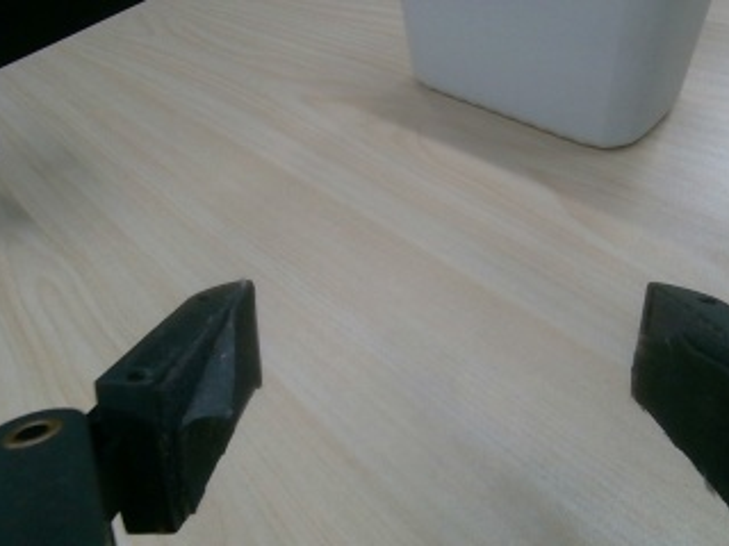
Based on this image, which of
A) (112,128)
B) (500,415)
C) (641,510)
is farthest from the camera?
(112,128)

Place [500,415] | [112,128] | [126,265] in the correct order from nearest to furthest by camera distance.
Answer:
[500,415] → [126,265] → [112,128]

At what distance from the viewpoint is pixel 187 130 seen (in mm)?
318

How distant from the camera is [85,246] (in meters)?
0.27

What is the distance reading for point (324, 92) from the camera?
1.024ft

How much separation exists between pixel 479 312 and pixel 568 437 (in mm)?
56

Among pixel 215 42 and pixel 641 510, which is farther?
pixel 215 42

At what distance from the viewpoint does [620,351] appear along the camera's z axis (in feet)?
0.55

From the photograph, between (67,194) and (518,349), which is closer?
(518,349)

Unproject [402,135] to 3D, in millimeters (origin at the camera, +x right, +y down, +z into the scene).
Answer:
(21, -75, 269)

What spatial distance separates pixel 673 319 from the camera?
0.268ft

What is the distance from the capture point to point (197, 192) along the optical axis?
0.907 ft

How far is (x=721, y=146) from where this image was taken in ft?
0.70

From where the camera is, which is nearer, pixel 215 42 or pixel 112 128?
pixel 112 128

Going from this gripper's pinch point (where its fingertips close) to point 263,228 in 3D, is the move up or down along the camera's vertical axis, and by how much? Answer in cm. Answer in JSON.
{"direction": "up", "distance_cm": 2.8}

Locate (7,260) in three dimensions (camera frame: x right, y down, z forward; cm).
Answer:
(-19.0, -0.7, 27.7)

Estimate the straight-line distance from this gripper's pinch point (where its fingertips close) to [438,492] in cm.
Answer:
7.5

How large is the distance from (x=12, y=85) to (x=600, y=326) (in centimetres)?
47.9

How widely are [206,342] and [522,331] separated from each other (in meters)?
0.13

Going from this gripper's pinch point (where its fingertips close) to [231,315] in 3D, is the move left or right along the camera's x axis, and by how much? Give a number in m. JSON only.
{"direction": "left", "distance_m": 0.040}

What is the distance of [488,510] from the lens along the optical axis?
0.15 m

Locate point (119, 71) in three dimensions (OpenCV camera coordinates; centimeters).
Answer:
(-18.7, -15.5, 39.3)

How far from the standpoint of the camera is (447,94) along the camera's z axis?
279 millimetres

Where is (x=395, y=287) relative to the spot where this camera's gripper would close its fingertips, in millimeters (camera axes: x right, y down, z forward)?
(-4, 0, 95)

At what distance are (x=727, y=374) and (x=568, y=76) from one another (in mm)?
180

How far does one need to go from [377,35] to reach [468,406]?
277 millimetres
